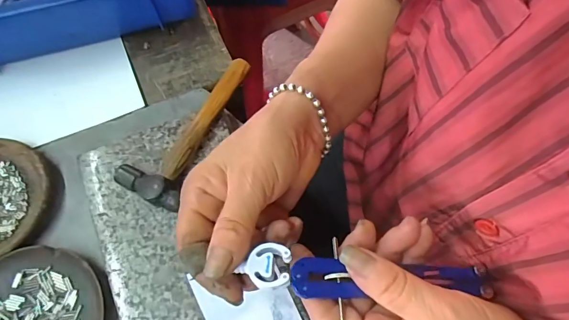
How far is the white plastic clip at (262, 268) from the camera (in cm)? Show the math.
Opposite edges: (233, 271), (289, 271)
Real size across the view: about 3.1 cm
Size in pixels = 289 - 233 = 56 px
Focal length: about 380 px
Distance = focal length * real size / size in pixels = 380 * 3.1 / 56 = 21.0 cm
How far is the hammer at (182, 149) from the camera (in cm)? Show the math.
Opposite edges: (236, 59), (159, 207)
Real size across the view: about 14.8 cm
Size in pixels = sqrt((236 - 159)^2 + (207 - 59)^2) = 167 px
Distance = focal length * real size / size in pixels = 380 * 14.8 / 167 = 33.7 cm
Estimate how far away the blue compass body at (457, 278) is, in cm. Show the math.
Opposite edges: (290, 278), (488, 278)
Real size across the view: about 11.4 cm
Size in pixels = 488 - 290 = 198 px
Distance = focal length * real size / size in pixels = 380 * 11.4 / 198 = 21.9 cm
